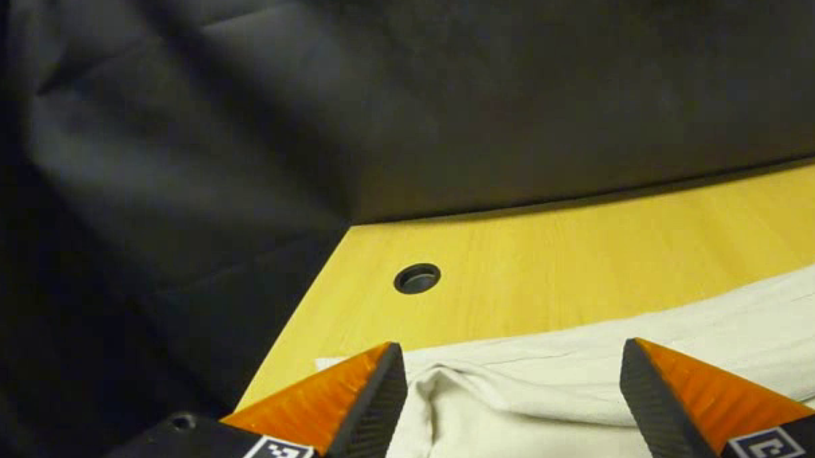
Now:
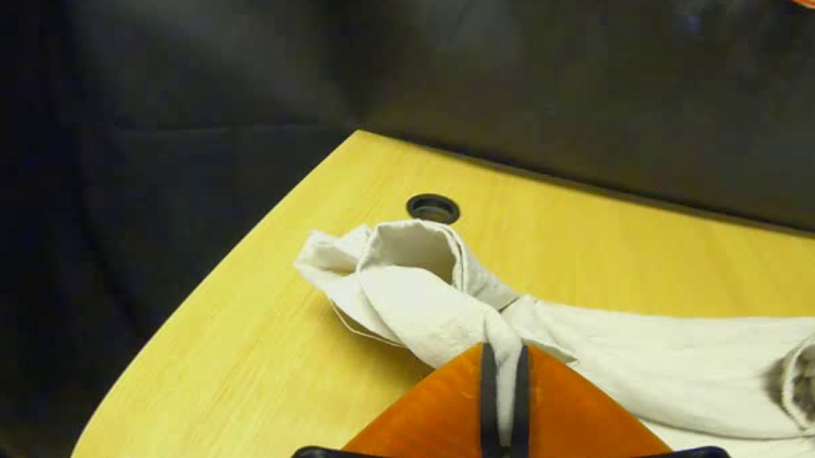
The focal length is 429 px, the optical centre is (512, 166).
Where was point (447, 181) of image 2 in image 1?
[429, 248]
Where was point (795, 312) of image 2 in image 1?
[808, 259]
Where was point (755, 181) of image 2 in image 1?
[733, 135]
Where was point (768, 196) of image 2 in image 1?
[756, 143]
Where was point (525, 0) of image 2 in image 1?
[409, 70]
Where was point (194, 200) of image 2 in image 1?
[249, 327]
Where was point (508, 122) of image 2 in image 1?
[462, 176]
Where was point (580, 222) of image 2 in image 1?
[565, 242]
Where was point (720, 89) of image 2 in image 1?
[637, 66]
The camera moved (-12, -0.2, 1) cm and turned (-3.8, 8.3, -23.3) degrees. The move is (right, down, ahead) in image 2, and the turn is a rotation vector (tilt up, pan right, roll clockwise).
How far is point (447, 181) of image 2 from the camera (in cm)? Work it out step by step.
In image 1: (429, 248)
Lens distortion: too large to triangulate
Estimated depth ≈ 48.1 cm
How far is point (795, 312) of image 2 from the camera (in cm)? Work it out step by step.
In image 1: (808, 259)
Lens distortion: too large to triangulate
Estimated depth ≈ 37.4 cm
